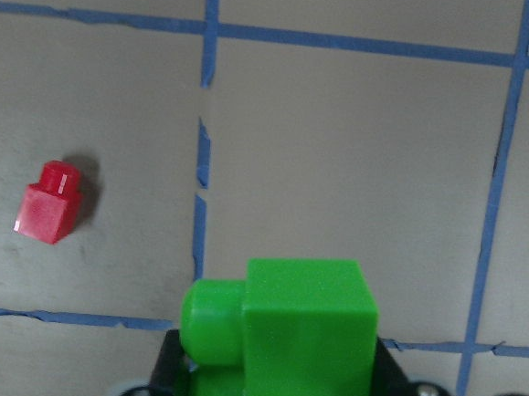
the red block physical width = 40 millimeters.
the red block maximum length = 59 millimeters.
the red block depth (from camera) = 306 millimeters.
